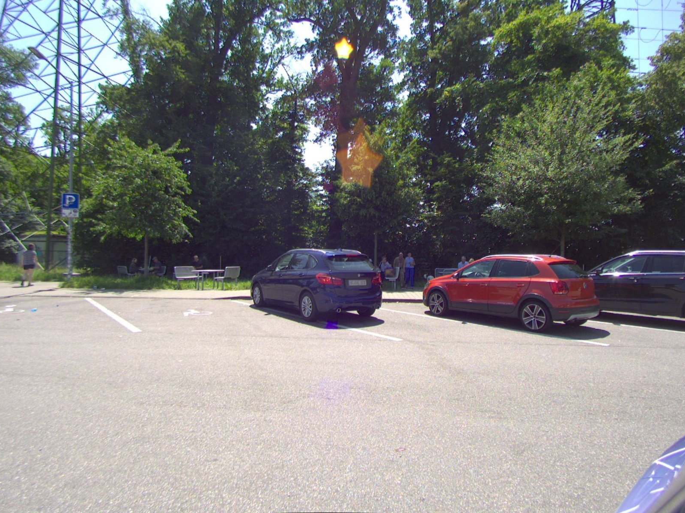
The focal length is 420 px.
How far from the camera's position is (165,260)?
28.0m

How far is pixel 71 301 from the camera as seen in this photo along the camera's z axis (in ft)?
40.0

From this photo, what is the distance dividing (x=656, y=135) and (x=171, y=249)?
2912 centimetres

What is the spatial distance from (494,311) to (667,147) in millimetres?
19047

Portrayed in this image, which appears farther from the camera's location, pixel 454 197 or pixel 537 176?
pixel 454 197

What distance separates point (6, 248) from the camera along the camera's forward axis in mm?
46901

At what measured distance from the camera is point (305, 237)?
29.4 m

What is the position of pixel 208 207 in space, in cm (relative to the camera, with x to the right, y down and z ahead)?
(-825, -289, 2582)

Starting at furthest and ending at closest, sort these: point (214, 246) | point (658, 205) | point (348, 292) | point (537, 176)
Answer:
point (214, 246), point (658, 205), point (537, 176), point (348, 292)

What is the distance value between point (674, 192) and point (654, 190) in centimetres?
133

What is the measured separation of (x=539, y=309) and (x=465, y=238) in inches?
671

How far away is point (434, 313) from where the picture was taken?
10.5 metres

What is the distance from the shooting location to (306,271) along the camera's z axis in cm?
934

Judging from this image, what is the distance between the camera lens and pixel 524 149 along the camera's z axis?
1781 centimetres

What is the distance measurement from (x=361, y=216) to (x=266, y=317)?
9712 mm

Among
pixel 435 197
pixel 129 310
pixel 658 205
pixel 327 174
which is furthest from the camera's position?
pixel 327 174

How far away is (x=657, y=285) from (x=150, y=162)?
1797 cm

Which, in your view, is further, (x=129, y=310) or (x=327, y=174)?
(x=327, y=174)

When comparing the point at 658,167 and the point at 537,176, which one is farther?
the point at 658,167

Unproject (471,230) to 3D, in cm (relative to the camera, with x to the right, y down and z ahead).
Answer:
(727, -143, 2436)

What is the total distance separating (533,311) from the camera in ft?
27.7

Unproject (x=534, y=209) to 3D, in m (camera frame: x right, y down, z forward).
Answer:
(7.74, -1.83, 17.44)

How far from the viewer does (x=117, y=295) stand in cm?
1369
